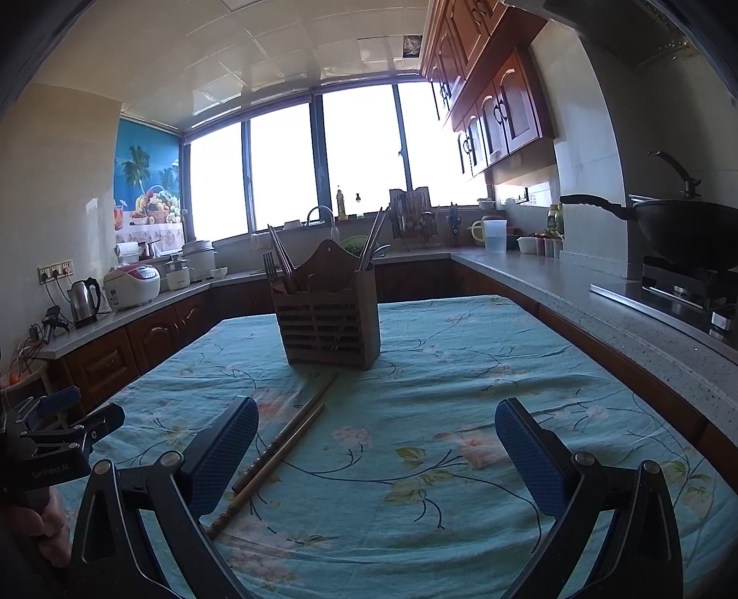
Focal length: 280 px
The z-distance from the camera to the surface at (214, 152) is 180.3 centimeters.
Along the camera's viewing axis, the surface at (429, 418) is 25.4 centimeters out.
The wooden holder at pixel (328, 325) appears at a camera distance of 37.5 centimeters.
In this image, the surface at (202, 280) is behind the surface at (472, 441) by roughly 138.0 centimeters.
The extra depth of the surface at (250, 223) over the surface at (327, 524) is 181.6 centimeters.
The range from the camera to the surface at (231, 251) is 187.5 centimeters.
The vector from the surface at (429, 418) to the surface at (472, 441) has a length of 5.3 centimeters.
